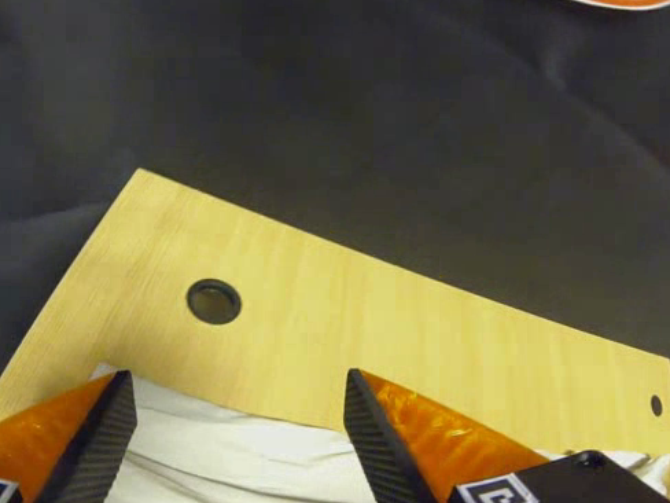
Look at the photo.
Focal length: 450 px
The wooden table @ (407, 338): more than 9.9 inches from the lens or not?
Yes.
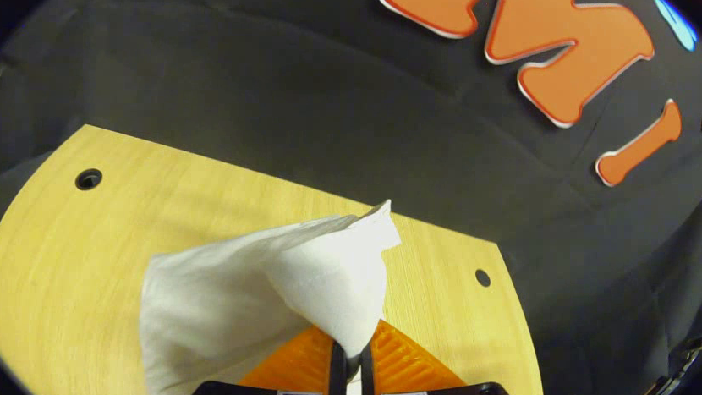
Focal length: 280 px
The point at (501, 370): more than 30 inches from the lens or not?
No.
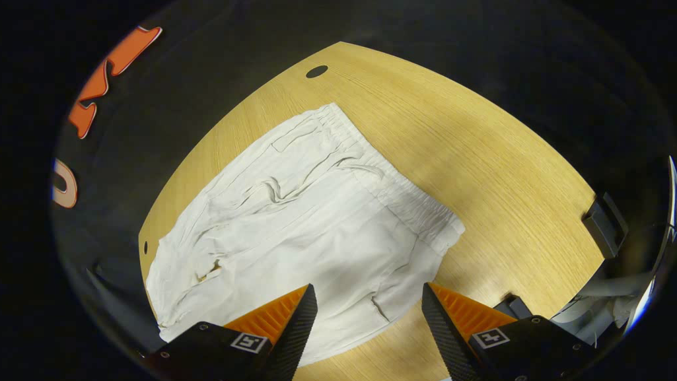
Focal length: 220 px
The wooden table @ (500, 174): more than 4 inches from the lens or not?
Yes.
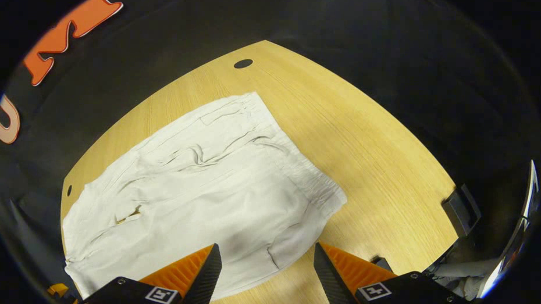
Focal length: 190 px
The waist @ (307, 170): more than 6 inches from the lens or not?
Yes.
